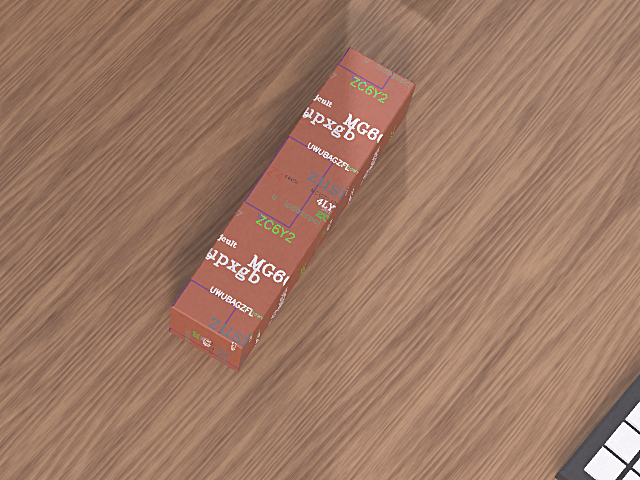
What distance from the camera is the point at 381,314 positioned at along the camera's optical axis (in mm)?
995

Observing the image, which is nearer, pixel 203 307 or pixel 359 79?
pixel 203 307

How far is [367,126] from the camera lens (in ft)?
3.28

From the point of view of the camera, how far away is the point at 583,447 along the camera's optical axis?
961 millimetres

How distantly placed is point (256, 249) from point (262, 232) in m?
0.01

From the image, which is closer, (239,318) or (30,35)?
(239,318)

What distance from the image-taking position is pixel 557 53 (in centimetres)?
107.5

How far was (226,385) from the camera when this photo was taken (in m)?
0.97

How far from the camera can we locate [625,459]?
959 mm

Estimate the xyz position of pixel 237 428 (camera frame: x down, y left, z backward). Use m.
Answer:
(0.101, 0.044, -0.959)

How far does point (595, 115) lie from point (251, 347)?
25.7 cm

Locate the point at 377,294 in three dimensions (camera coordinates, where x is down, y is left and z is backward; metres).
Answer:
(0.030, -0.032, -0.999)

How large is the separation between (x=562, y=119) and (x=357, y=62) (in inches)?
5.22

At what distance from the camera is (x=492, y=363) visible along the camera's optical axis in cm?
99.0

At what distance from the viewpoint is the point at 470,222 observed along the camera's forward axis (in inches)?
40.30

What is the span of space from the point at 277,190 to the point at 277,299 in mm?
61
